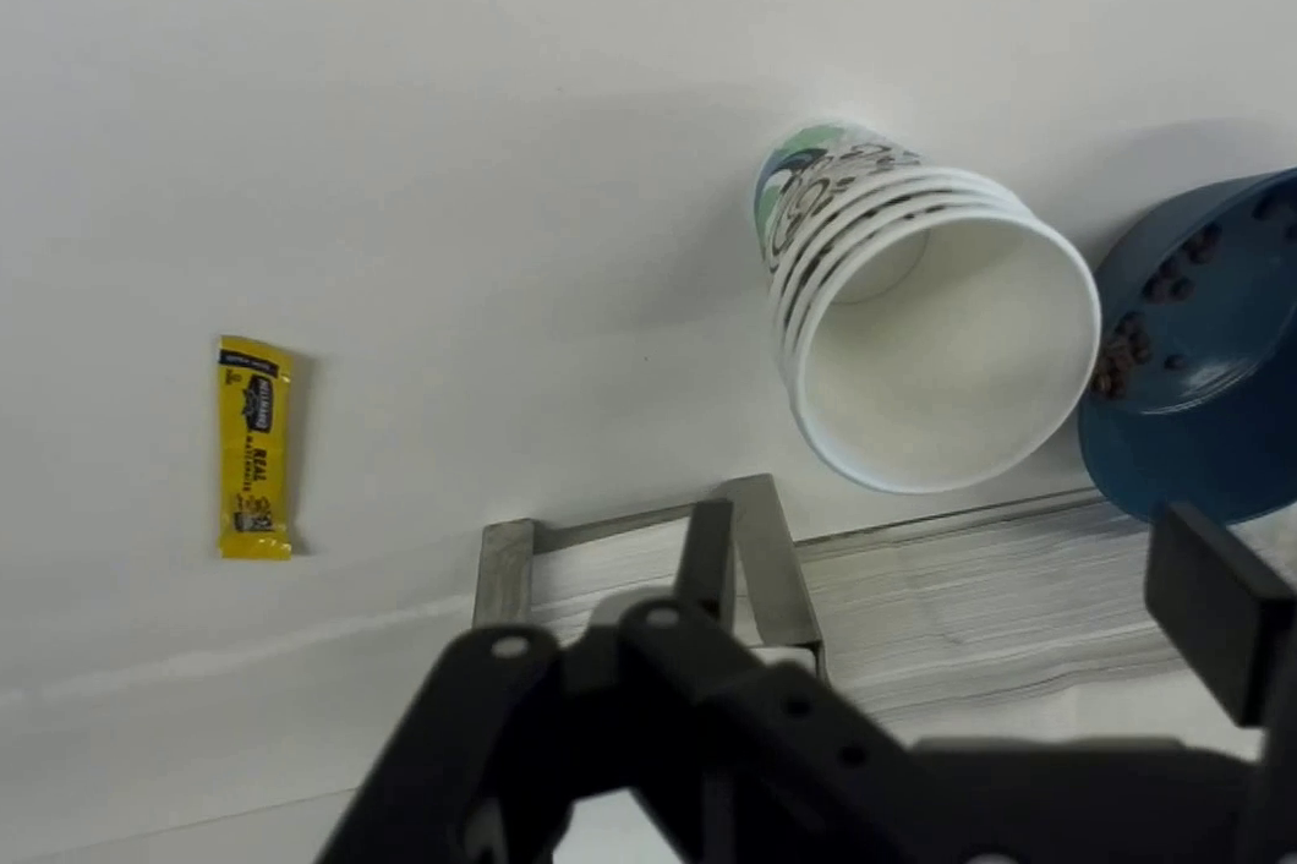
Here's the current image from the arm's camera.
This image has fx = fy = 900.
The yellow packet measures 2.5 centimetres across.
